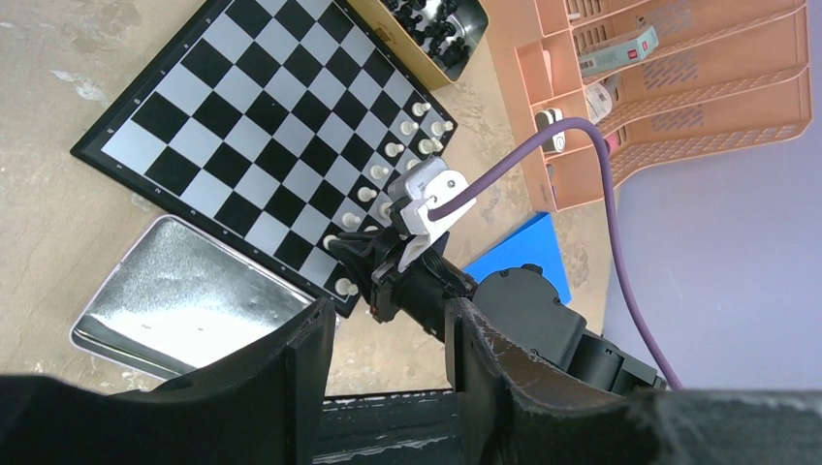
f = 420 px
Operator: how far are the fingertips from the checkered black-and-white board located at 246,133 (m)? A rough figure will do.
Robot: 0.30 meters.
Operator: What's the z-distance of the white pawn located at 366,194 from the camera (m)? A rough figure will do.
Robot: 0.45 meters.
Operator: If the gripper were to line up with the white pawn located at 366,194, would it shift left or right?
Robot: Left.
